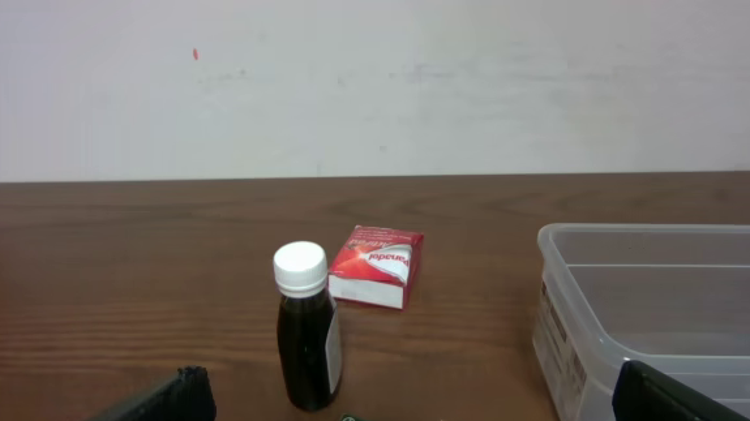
teleop here, will the bottle fit between the pads at 2 inches open?
Yes
